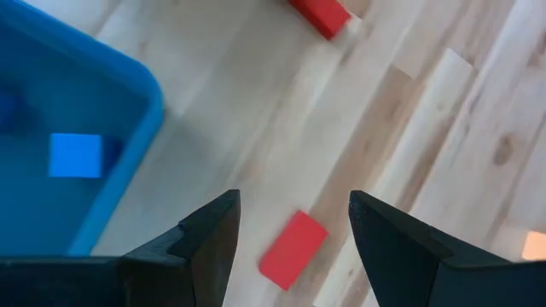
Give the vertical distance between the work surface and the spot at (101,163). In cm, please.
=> 2.8 centimeters
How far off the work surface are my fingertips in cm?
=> 12.7 centimeters
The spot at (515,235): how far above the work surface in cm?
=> 0.0 centimeters
